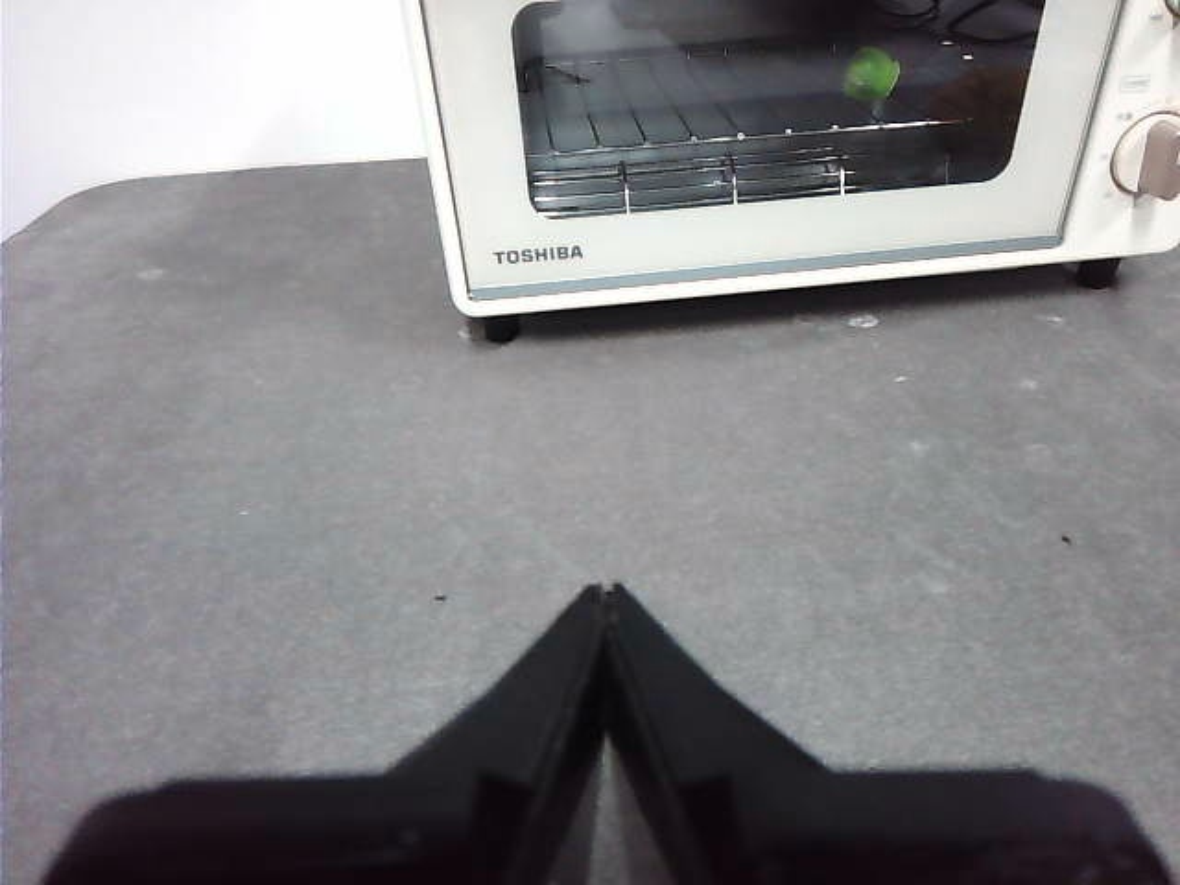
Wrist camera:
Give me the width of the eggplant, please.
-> 0.9 in
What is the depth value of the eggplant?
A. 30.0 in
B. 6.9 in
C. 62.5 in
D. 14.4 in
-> D.
